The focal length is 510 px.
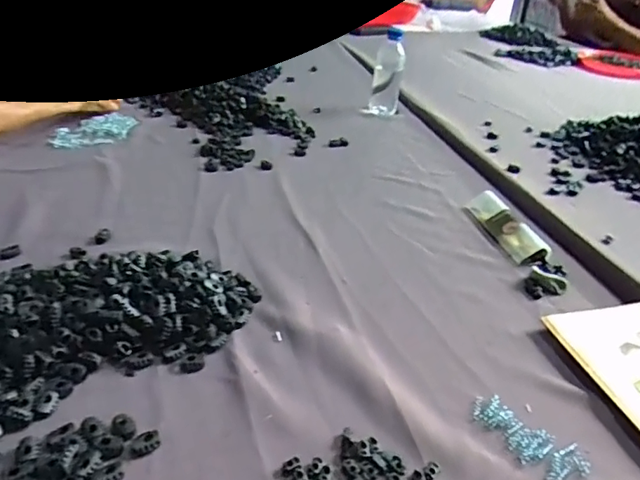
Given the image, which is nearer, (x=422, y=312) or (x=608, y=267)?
(x=422, y=312)

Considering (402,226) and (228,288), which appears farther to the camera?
(402,226)

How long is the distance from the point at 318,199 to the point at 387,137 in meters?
0.320

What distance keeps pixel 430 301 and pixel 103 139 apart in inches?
26.49

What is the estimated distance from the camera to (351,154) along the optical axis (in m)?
0.939

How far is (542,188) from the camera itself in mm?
847

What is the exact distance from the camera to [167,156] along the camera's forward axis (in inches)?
34.78

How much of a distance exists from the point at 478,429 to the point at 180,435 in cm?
25.3

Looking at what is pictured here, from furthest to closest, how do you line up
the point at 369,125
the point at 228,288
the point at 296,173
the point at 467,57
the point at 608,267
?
the point at 467,57, the point at 369,125, the point at 296,173, the point at 608,267, the point at 228,288

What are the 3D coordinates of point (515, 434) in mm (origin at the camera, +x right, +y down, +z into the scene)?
(167, 166, 438)

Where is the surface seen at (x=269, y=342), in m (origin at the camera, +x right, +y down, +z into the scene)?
(-0.050, 0.103, 0.513)

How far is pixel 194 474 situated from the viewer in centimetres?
39.2

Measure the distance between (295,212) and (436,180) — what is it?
276 millimetres

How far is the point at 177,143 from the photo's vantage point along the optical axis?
3.053 feet

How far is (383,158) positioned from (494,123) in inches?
12.15

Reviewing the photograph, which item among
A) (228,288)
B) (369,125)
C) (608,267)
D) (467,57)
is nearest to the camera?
(228,288)

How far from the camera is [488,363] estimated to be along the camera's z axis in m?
0.510

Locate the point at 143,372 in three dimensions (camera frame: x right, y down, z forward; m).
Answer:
(-0.163, 0.122, 0.474)

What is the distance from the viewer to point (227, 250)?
644mm

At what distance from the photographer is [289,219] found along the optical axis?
72.7 centimetres

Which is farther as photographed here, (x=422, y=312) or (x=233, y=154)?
(x=233, y=154)

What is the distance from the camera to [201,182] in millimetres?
809

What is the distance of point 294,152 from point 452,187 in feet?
0.947
